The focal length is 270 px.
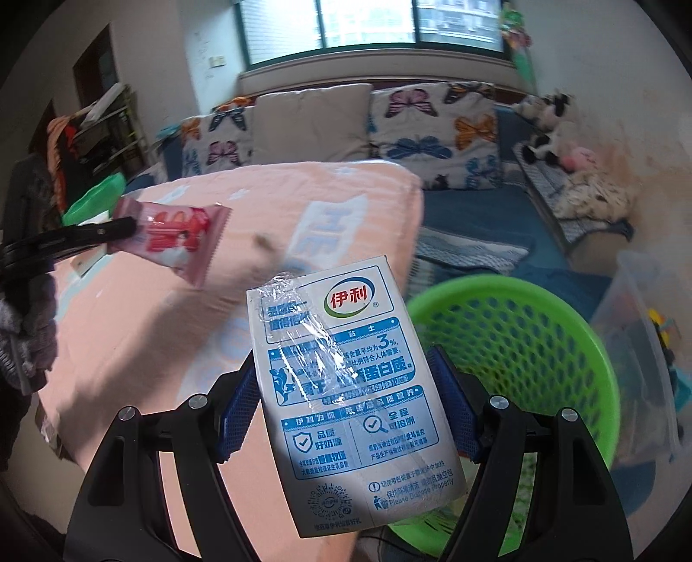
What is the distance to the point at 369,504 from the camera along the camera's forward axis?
0.062 m

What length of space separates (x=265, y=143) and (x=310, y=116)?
0.263 meters

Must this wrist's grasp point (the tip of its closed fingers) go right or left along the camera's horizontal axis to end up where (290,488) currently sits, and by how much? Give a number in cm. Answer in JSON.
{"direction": "left", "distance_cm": 2.0}

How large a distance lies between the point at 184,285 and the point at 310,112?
3.307 feet

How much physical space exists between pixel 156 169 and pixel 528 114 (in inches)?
88.29

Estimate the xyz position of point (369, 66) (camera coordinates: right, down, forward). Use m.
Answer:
(0.142, -1.444, 1.383)

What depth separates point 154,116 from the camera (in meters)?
1.268

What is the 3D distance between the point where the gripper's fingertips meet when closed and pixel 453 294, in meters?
0.153

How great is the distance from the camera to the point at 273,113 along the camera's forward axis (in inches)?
41.08

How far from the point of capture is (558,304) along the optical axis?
0.218m

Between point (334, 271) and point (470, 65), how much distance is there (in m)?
1.976

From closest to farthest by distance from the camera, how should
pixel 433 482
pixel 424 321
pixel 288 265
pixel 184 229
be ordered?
pixel 433 482, pixel 184 229, pixel 424 321, pixel 288 265

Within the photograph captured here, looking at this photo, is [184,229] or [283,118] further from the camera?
[283,118]

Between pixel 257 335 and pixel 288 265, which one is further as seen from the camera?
pixel 288 265

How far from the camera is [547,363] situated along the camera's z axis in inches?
9.68

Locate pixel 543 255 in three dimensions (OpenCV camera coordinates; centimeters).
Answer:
(62.9, -7.4, 68.9)

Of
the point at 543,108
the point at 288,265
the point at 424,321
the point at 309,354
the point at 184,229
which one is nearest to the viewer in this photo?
the point at 309,354

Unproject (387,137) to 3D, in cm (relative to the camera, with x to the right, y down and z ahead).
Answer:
(16.2, -58.6, 98.6)

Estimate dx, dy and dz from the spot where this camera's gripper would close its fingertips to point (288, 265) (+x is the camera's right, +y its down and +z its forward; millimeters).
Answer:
(-74, -53, 191)

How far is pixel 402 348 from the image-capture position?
0.312 feet

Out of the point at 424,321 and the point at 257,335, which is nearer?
the point at 257,335

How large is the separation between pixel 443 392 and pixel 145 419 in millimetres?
106

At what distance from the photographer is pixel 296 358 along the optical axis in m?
0.094

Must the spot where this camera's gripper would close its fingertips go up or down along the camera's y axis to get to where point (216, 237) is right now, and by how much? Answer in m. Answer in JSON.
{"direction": "up", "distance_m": 0.072}

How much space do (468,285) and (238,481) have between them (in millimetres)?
272

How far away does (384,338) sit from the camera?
0.097m

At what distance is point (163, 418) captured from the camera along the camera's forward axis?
0.062m
